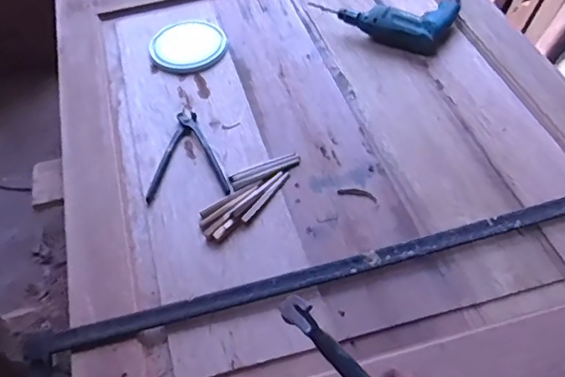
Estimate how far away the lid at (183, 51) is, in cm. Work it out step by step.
Edges: (148, 47), (227, 47)
Actual size ≈ 17.9 cm
Size in the image = 227 - 148 = 79 px
Focal length ≈ 510 px
Distance = focal length × actual size / size in the image = 510 × 17.9 / 79 = 115.6 cm
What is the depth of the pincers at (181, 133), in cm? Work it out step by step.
Edges: (193, 111), (147, 204)
Actual size ≈ 19.5 cm
Size in the image = √((193 - 147)² + (204 - 111)²) = 104 px
Distance = focal length × actual size / size in the image = 510 × 19.5 / 104 = 95.6 cm
